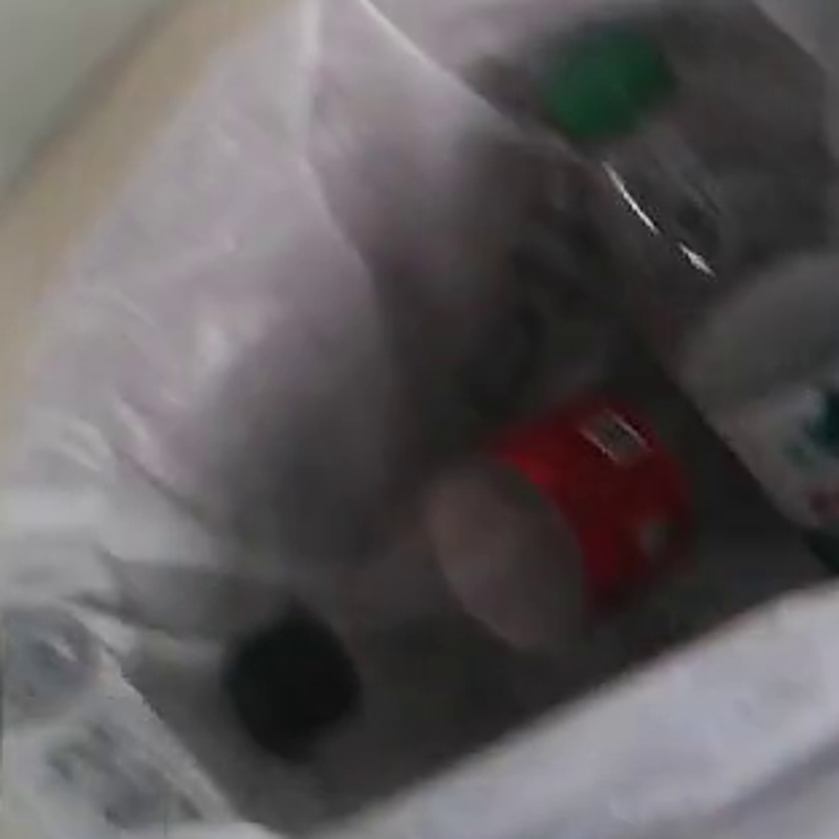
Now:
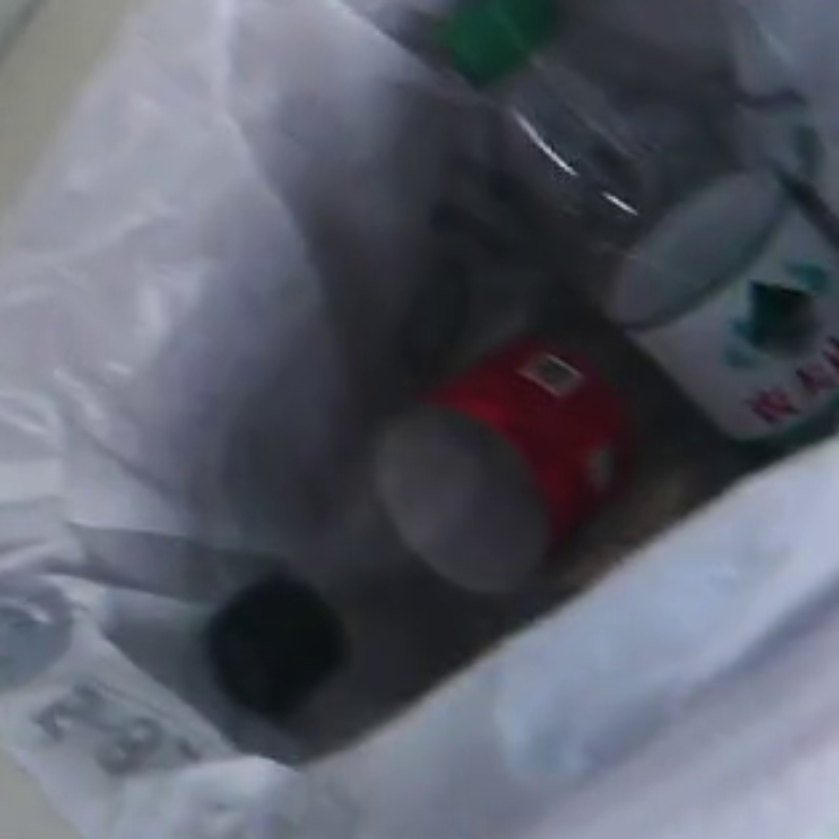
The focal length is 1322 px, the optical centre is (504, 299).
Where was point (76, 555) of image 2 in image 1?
[109, 588]
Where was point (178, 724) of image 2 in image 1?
[183, 779]
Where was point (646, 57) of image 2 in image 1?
[737, 124]
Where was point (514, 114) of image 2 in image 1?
[603, 166]
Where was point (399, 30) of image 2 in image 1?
[485, 85]
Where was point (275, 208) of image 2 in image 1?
[344, 251]
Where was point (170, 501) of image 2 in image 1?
[212, 533]
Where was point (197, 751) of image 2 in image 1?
[197, 810]
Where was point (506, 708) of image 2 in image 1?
[510, 811]
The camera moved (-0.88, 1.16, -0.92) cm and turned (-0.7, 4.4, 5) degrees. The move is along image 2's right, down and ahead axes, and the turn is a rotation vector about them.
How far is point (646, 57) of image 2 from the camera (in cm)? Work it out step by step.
Match in image 1: (737, 124)
Lens distortion: small
Without the rotation = (737, 124) rotated by (0.7, -4.4, -5) degrees = (617, 94)
Shift in y = 94 - 57 = 37 px
Pixels from centre = 94 - 299 = -205 px
Depth = (focal length * move down - pixels from centre * move ahead) / shift = (1322 * 1.16 - (-205) * (-0.92)) / 37 = (1533.52 - 188.6) / 37 = 1344.92 / 37 = 36.3 cm
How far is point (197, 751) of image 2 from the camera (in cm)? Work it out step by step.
Match in image 1: (197, 810)
Lens distortion: small
Without the rotation = (197, 810) rotated by (0.7, -4.4, -5) degrees = (136, 831)
Shift in y = 831 - 751 = 80 px
Pixels from centre = 831 - 299 = 532 px
Depth = (focal length * move down - pixels from centre * move ahead) / shift = (1322 * 1.16 - 532 * (-0.92)) / 80 = (1533.52 - (-489.44)) / 80 = 2022.96 / 80 = 25.3 cm
